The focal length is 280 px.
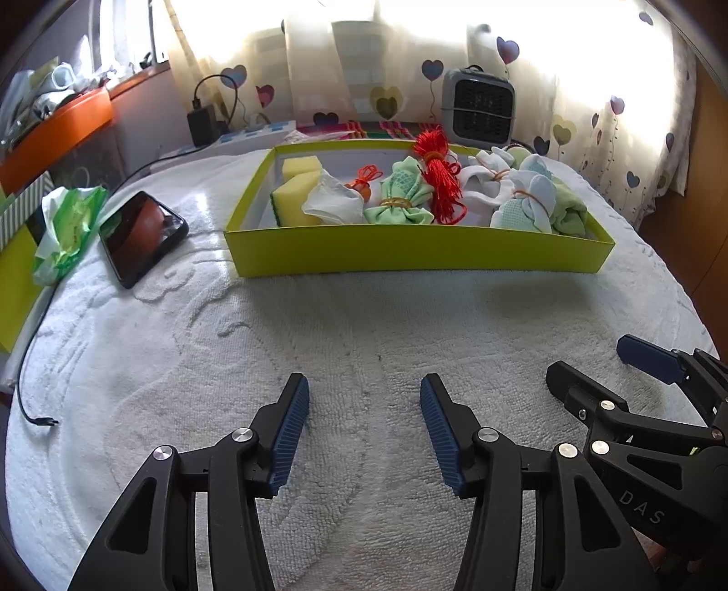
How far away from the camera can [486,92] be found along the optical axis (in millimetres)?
290

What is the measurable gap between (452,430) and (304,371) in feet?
0.248

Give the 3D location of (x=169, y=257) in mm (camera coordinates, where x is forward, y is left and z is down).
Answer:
(180, 153, -41)

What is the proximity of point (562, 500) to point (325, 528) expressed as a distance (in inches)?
3.30

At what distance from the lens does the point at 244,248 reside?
14.2cm

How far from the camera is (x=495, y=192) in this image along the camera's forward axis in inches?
7.71

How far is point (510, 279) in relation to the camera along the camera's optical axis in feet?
0.546

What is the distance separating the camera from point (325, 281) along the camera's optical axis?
0.163m

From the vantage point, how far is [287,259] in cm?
15.1

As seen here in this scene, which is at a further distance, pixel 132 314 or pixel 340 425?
pixel 132 314

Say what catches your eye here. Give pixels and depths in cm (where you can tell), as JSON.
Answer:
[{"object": "phone", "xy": [141, 237], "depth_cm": 18.3}, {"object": "green plastic bag", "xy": [68, 227]}, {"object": "yellow-green tray", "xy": [410, 255], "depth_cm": 15.4}, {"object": "white cloth pouch", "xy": [332, 200], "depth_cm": 16.3}]

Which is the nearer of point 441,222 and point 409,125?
point 441,222

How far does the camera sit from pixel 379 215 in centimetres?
17.3

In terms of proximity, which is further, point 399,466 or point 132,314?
point 132,314

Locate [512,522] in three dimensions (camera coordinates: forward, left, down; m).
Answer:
(0.042, -0.033, 0.047)

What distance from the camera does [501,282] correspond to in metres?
0.165

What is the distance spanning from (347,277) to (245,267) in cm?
6.2

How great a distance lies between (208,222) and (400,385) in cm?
20.0
